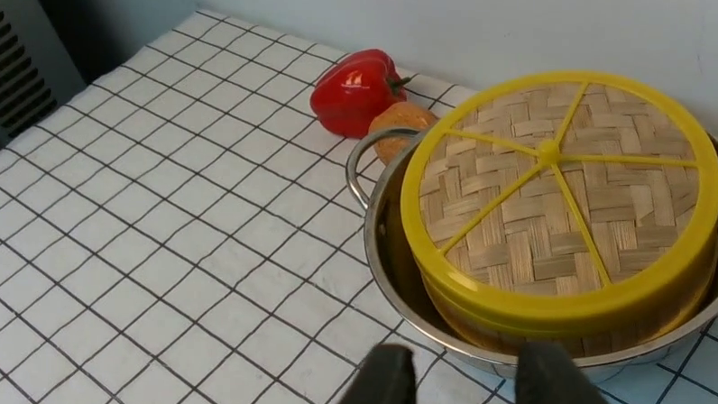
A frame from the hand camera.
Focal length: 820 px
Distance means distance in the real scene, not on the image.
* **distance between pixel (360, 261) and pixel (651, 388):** 264 millimetres
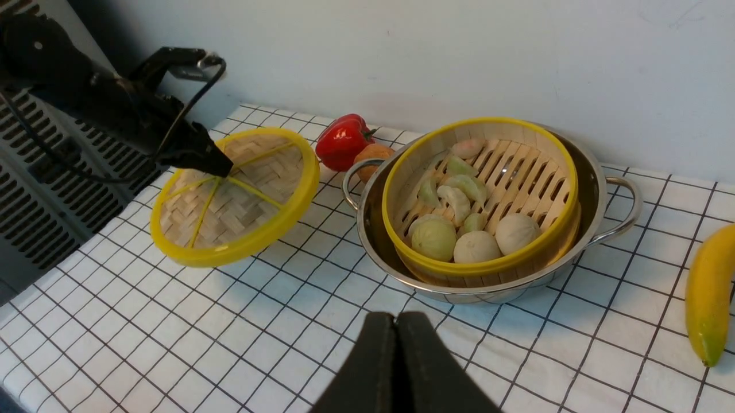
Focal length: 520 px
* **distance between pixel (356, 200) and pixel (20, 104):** 669 millimetres
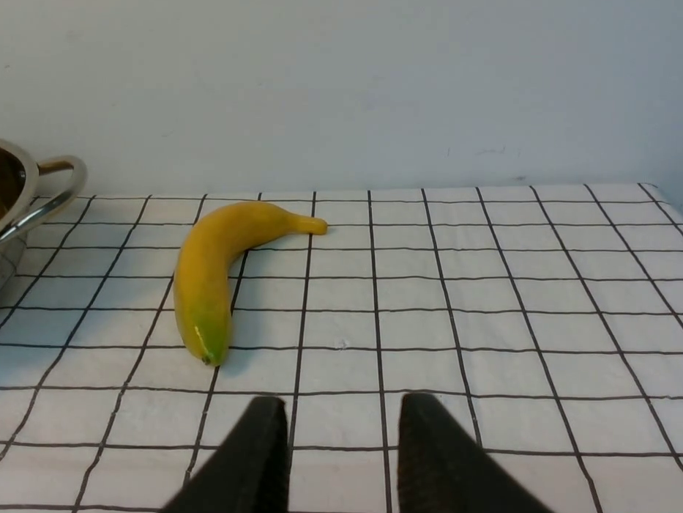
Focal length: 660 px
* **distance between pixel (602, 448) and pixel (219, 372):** 208 millimetres
